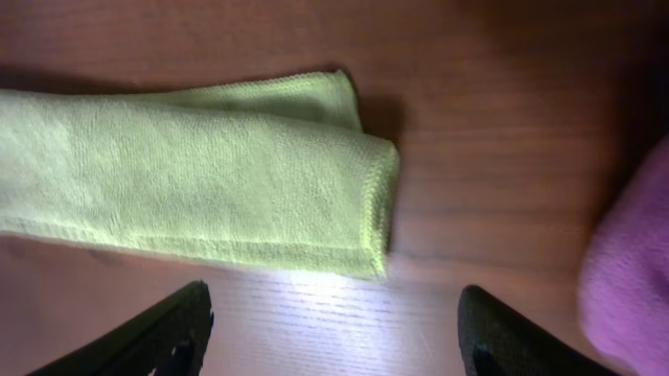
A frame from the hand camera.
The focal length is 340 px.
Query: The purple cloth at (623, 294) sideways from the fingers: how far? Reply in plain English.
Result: Around 10.0 cm to the right.
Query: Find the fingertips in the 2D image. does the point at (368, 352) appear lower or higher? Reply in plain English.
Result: In the 2D image, the point at (368, 352) appears lower than the fingertips.
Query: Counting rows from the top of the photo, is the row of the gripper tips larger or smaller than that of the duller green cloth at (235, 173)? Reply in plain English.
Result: The row number is larger for the gripper tips.
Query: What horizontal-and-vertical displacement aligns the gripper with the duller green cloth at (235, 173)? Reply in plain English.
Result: Translate 4.7 cm to the left and 0.8 cm up.
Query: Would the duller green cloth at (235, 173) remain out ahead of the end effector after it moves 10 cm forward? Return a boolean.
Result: False
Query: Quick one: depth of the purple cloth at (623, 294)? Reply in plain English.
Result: Somewhere near 11.5 cm.
